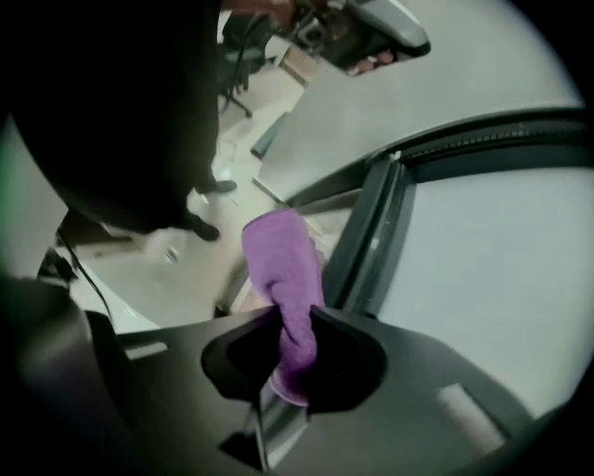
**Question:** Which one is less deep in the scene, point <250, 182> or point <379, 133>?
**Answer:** point <379, 133>

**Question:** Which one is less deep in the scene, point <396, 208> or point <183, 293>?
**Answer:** point <396, 208>

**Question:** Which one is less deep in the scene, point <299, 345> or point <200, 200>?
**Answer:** point <299, 345>

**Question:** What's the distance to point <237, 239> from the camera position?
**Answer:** About 90.1 cm.

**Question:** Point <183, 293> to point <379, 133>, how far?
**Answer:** I get 128.0 cm.

